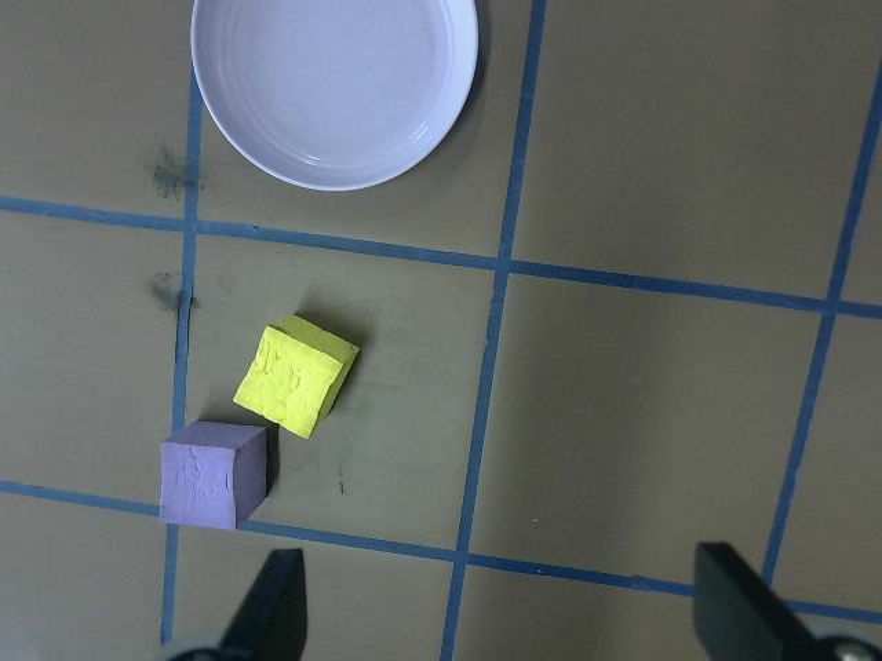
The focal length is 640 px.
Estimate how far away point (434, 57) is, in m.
0.450
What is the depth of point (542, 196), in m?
0.466
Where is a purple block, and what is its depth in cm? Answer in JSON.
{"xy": [215, 474], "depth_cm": 45.6}
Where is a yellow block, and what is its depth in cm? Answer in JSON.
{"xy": [296, 376], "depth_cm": 44.0}
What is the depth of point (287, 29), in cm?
45.6
